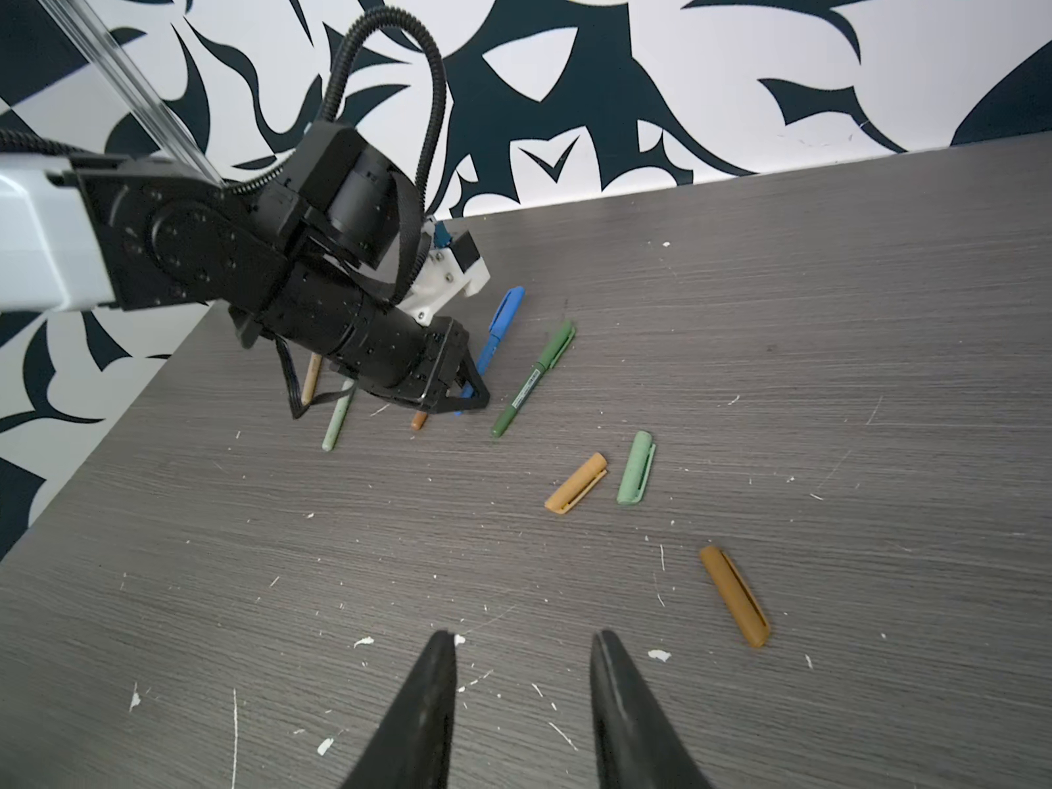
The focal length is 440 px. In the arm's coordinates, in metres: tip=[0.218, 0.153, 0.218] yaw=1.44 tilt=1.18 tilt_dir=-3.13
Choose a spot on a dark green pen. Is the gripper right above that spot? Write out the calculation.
Dark green pen: pixel (560, 340)
Going straight down, the gripper lands at: (639, 736)
Offset right in the image: about -0.027 m
Offset up in the image: about 0.302 m
Image right, in the arm's axes = (cos(yaw), sin(yaw)) = (cos(1.44), sin(1.44)) = (0.130, 0.991)
Image up, in the arm's axes = (-sin(yaw), cos(yaw)) = (-0.991, 0.130)
Move = offset right * image right + offset up * image up = -0.027 * (0.130, 0.991) + 0.302 * (-0.991, 0.130) = (-0.303, 0.013) m
Target = tip + move = (0.218, 0.153) + (-0.303, 0.013) = (-0.085, 0.166) m
Length of the move = sqrt((-0.303)^2 + 0.013^2) = 0.303 m
Lined up (within 0.02 m)? 0.303 >= 0.02, so no
